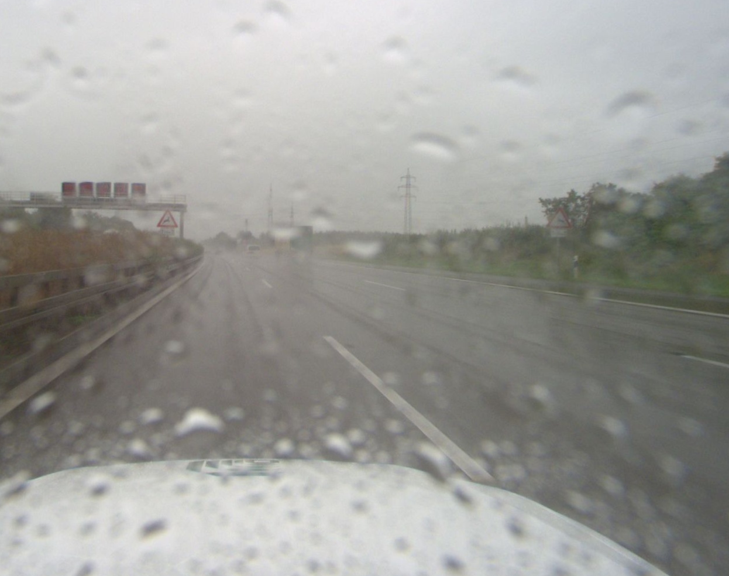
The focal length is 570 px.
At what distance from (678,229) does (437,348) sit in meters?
21.6

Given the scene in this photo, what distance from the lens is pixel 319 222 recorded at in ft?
204

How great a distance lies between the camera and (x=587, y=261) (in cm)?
3063

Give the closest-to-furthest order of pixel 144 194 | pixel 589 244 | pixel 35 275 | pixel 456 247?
pixel 35 275 → pixel 144 194 → pixel 589 244 → pixel 456 247

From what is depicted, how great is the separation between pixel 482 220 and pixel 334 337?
71.8 feet

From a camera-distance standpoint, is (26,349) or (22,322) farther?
(22,322)

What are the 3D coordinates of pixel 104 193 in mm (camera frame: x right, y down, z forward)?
(-13673, -4851, 27216)

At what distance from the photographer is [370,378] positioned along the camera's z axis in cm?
657

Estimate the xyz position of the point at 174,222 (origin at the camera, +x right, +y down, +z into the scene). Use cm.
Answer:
(-1033, -349, 2894)

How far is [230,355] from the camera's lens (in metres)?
7.73

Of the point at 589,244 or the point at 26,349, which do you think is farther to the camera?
the point at 589,244

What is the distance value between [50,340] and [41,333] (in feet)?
2.09

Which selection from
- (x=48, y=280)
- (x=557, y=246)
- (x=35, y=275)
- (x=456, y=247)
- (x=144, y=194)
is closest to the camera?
(x=35, y=275)

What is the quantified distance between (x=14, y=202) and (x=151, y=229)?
35530 mm

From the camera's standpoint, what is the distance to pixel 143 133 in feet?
90.4

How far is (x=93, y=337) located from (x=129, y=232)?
2123cm

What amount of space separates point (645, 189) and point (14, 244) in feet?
89.4

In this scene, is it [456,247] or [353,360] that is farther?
[456,247]

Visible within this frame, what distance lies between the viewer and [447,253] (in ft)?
160

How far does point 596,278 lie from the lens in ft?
80.9

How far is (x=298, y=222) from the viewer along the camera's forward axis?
62.0 metres

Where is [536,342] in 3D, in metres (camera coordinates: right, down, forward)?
(7.51, 2.38, 29.94)

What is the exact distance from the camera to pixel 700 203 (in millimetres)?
27841
